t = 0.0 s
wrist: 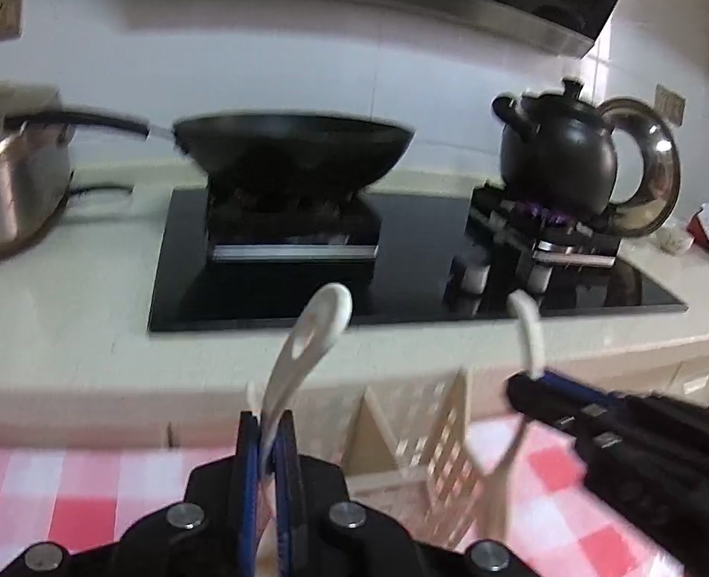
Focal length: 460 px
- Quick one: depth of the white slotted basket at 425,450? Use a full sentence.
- The camera sees the white slotted basket at 425,450 at a depth of 31.3 cm.
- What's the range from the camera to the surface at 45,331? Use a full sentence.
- From where the picture was taken, the surface at 45,331 is about 34.6 cm away.
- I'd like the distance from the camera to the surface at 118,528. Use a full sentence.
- The camera sees the surface at 118,528 at a depth of 28.7 cm.
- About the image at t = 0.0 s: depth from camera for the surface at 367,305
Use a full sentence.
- The surface at 367,305 sits 46.1 cm from the camera.
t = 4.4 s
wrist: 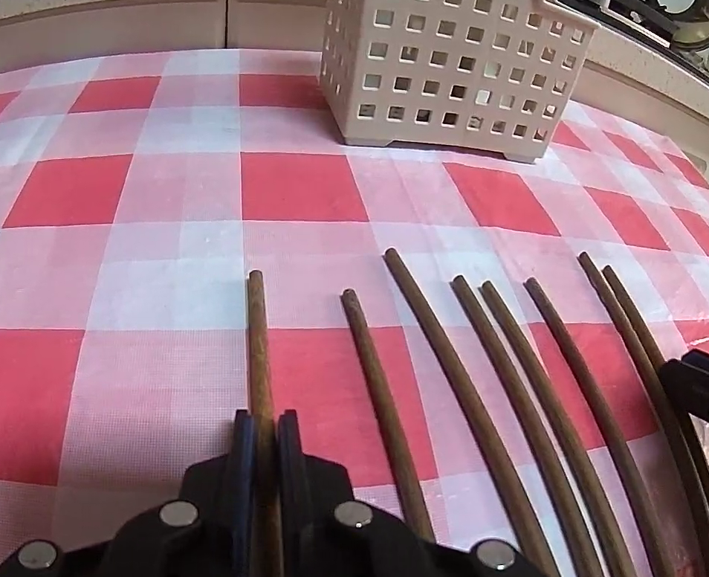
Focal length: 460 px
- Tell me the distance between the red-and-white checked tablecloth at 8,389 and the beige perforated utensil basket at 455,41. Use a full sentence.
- The estimated distance from the beige perforated utensil basket at 455,41 to the red-and-white checked tablecloth at 8,389 is 24.9 cm.
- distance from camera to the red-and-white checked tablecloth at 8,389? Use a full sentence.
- The z-distance from the camera to the red-and-white checked tablecloth at 8,389 is 11.4 cm.
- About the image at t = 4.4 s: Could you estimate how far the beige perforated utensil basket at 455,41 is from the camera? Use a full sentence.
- Looking through the camera, the beige perforated utensil basket at 455,41 is about 21.0 cm away.
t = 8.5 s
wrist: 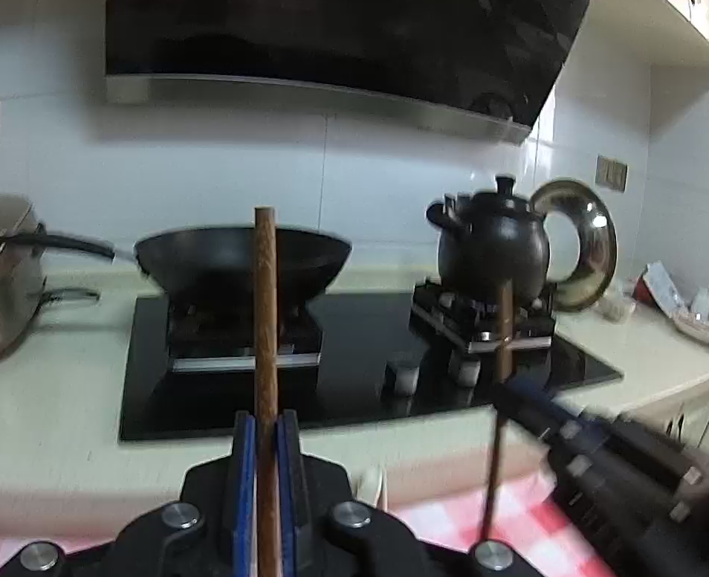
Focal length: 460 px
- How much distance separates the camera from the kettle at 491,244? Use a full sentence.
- The kettle at 491,244 lies at roughly 73.0 cm from the camera.
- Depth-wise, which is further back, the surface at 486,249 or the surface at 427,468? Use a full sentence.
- Of the surface at 486,249 and the surface at 427,468, the one farther from the camera is the surface at 486,249.
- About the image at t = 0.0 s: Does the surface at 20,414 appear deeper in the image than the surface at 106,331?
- No
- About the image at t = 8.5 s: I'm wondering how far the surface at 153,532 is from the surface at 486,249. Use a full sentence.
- The estimated distance from the surface at 153,532 to the surface at 486,249 is 72.1 cm.
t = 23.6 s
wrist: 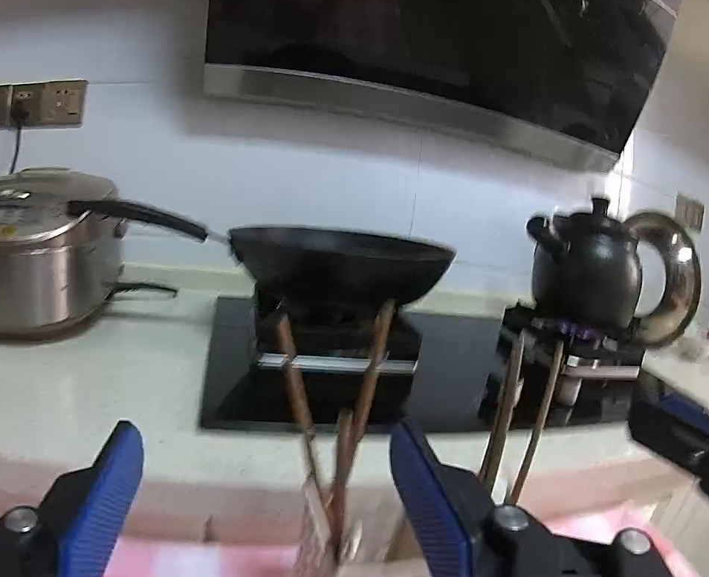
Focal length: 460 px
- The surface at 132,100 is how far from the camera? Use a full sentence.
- Relative to the camera, the surface at 132,100 sits at a depth of 74.5 cm.
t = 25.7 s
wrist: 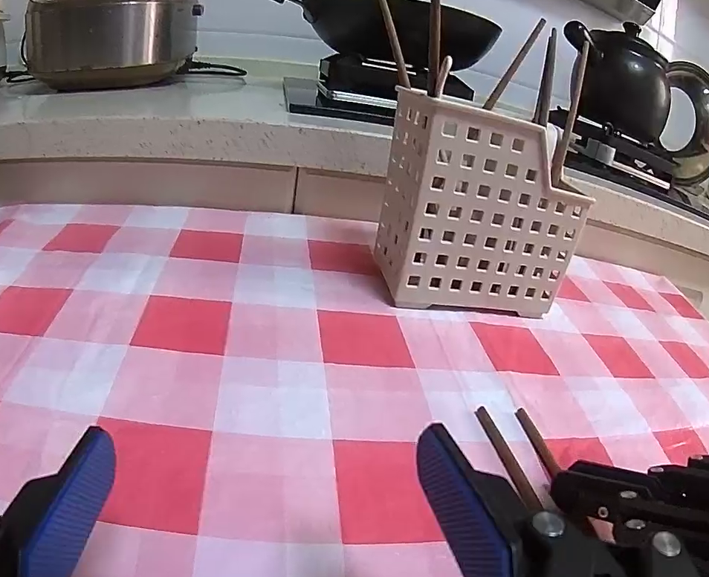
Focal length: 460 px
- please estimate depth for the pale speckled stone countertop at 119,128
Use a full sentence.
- As far as I can tell, the pale speckled stone countertop at 119,128 is 35.6 cm from the camera.
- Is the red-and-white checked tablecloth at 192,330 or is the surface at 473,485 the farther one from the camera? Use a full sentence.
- From the camera's viewpoint, the farther of the red-and-white checked tablecloth at 192,330 and the surface at 473,485 is the red-and-white checked tablecloth at 192,330.
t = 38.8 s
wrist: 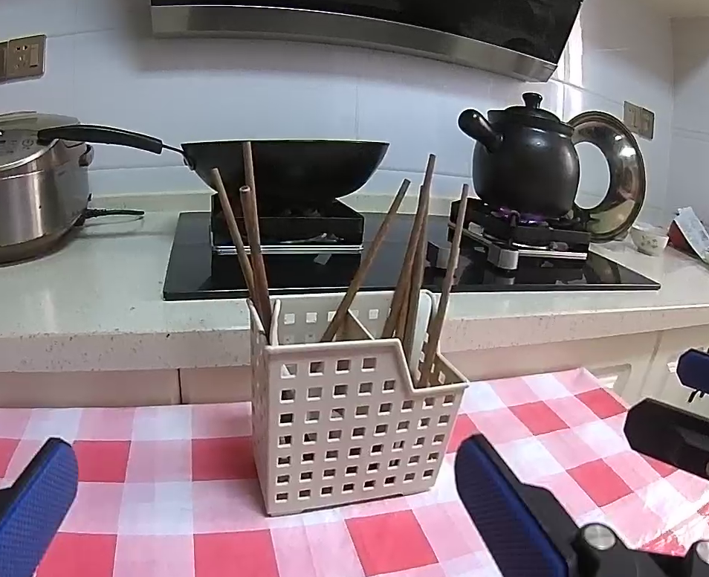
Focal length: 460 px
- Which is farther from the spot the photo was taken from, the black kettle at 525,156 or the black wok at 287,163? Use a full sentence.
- Between the black kettle at 525,156 and the black wok at 287,163, the one lying at greater depth is the black kettle.
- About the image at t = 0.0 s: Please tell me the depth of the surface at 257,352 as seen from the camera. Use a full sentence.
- The surface at 257,352 appears at a camera distance of 37.1 cm.
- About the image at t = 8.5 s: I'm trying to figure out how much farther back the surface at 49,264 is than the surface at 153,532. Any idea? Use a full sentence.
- Along the optical axis, the surface at 49,264 is offset behind the surface at 153,532 by 71.2 cm.
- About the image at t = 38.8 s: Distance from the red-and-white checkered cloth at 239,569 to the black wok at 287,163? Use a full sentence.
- Between the black wok at 287,163 and the red-and-white checkered cloth at 239,569, the distance is 45.9 cm.
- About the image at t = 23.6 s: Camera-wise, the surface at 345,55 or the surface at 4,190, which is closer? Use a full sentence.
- Looking at the surface at 345,55 and the surface at 4,190, what sits nearer the lens is the surface at 4,190.
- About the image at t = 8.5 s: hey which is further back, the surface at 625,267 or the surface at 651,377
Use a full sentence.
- Of the pair the surface at 625,267 and the surface at 651,377, the one farther out is the surface at 625,267.
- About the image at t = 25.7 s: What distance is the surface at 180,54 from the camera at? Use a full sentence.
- The picture puts the surface at 180,54 at a depth of 60.2 cm.
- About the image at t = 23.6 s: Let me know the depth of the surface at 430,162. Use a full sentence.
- The surface at 430,162 has a depth from the camera of 92.3 cm.
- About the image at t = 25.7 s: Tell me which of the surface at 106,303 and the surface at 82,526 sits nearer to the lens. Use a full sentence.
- Of the surface at 106,303 and the surface at 82,526, the lower depth value goes to the surface at 82,526.
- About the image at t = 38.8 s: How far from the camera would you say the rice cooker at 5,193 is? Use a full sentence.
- The rice cooker at 5,193 has a depth from the camera of 45.9 cm.
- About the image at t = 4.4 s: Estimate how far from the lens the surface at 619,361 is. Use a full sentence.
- The estimated depth of the surface at 619,361 from the camera is 17.9 cm.
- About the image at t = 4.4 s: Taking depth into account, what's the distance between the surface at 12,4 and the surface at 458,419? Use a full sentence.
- Measured in 3D, the distance from the surface at 12,4 to the surface at 458,419 is 39.4 cm.
